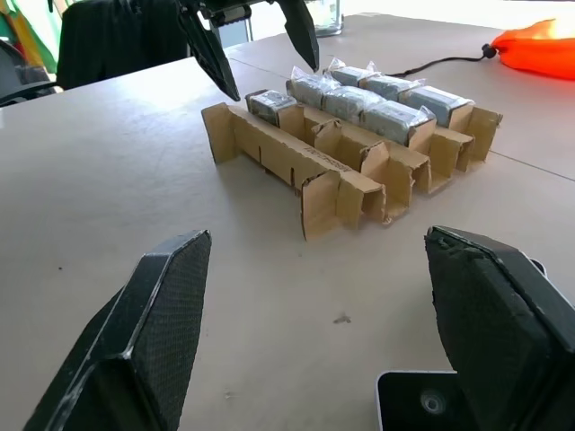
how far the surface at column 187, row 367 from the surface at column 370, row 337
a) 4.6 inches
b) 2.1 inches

a

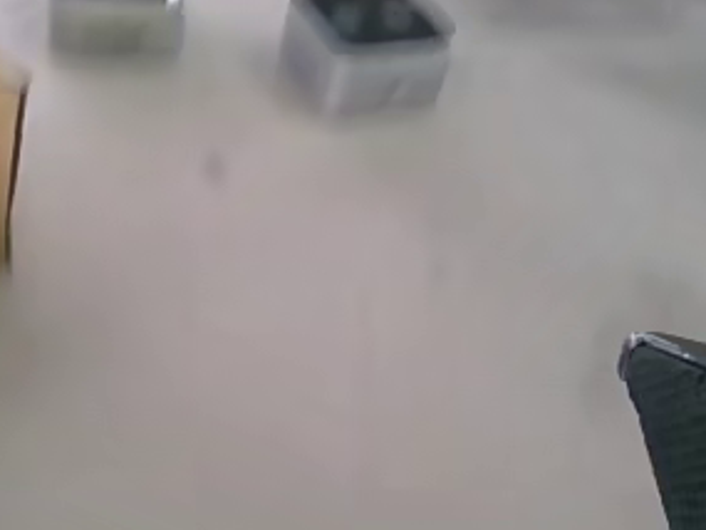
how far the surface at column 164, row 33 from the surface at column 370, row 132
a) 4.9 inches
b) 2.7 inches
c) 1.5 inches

b

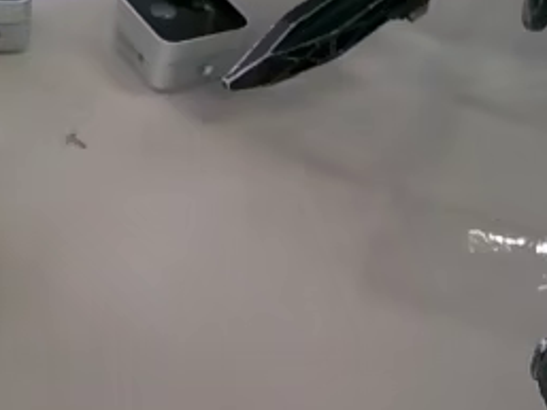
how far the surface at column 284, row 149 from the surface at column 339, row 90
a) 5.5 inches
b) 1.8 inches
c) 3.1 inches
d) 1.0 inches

b

